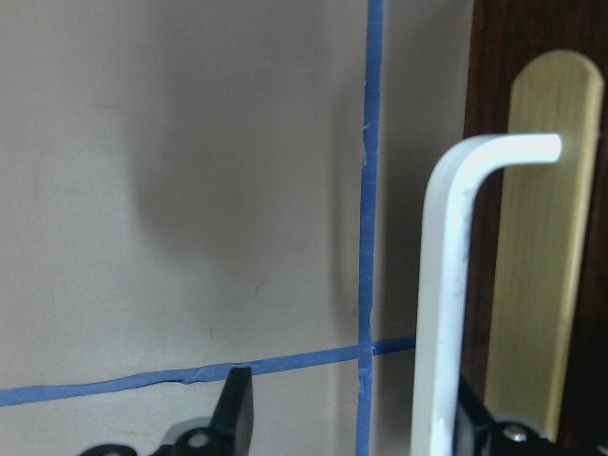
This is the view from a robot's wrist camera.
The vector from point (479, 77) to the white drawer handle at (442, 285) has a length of 174 mm.
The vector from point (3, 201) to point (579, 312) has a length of 263 mm.
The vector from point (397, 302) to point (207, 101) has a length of 175 mm.
